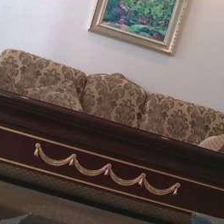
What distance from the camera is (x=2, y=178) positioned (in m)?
2.09

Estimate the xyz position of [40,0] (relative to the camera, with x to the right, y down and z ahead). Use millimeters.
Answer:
(-652, -1010, 3116)

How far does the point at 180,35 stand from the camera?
320.3 cm

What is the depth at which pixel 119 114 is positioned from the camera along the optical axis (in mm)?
2787

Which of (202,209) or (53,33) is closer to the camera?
(202,209)

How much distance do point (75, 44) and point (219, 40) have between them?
1334 millimetres

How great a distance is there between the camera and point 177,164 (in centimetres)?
101.5

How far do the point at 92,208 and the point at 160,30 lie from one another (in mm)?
1833

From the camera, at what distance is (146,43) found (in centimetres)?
317.0

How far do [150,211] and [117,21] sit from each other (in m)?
1.80

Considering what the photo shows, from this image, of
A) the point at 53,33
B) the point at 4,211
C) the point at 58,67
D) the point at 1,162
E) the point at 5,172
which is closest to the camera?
the point at 1,162

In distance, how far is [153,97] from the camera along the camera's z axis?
113.70 inches

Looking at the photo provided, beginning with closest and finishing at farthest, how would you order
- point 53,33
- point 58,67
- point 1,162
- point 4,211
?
point 1,162
point 4,211
point 58,67
point 53,33

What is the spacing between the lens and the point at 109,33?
315.0 cm

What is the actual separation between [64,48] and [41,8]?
418mm

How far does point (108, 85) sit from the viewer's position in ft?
9.34

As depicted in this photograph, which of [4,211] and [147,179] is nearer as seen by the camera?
[147,179]

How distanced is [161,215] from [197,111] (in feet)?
3.47

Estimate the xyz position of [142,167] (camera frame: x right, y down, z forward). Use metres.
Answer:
(0.091, 0.168, 1.009)

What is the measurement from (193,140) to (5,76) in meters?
1.54

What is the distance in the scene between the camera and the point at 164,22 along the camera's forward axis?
3194 millimetres

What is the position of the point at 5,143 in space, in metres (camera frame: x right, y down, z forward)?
(-0.318, 0.093, 0.982)

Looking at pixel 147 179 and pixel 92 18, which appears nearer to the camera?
pixel 147 179
